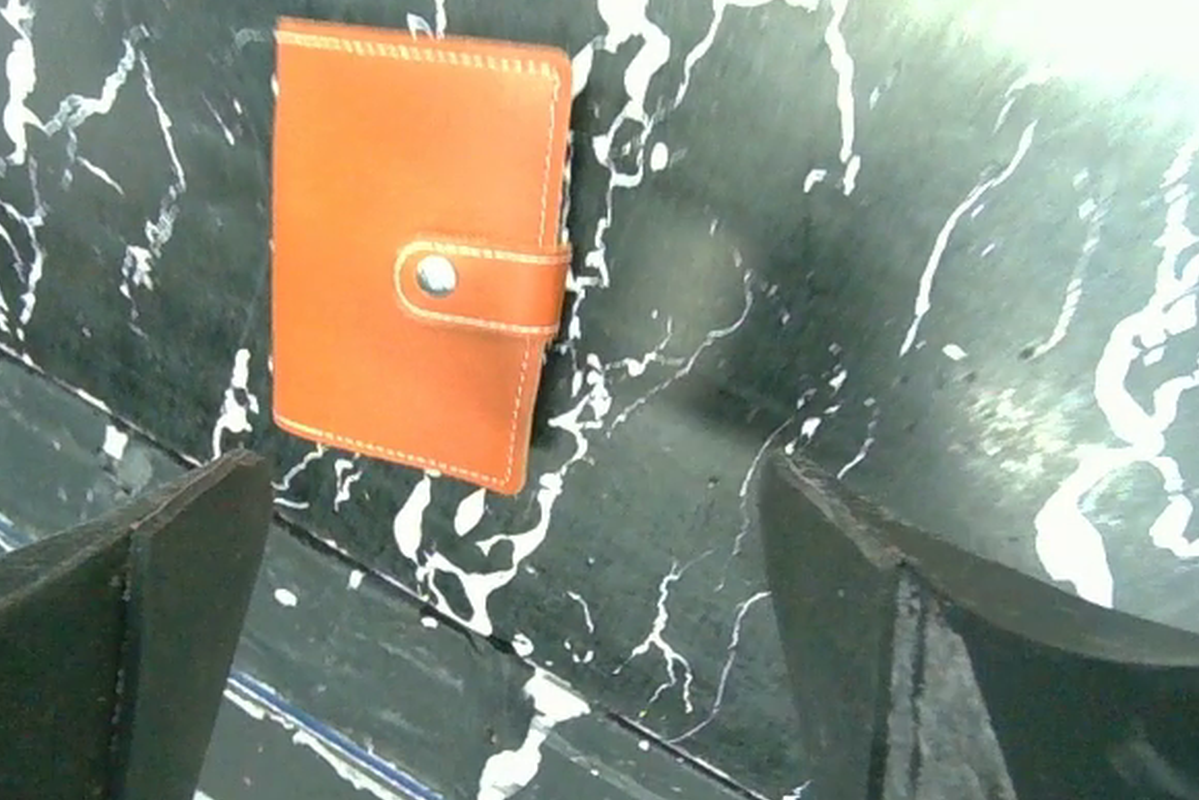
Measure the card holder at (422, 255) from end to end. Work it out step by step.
Physical size ≈ 10.4 cm
Opposite edges: (412, 464), (427, 37)
Size in the image = √((427 - 412)² + (464 - 37)²) = 427 px
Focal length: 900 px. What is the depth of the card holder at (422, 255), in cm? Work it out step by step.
Distance from the camera = focal length × physical size / size in the image = 900 × 10.4 / 427 = 21.9 cm
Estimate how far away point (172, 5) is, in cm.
23.8
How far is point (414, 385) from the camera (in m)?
0.223
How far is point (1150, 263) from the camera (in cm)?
18.3
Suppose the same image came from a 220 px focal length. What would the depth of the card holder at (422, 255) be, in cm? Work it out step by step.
Distance from the camera = focal length × physical size / size in the image = 220 × 10.4 / 427 = 5.4 cm
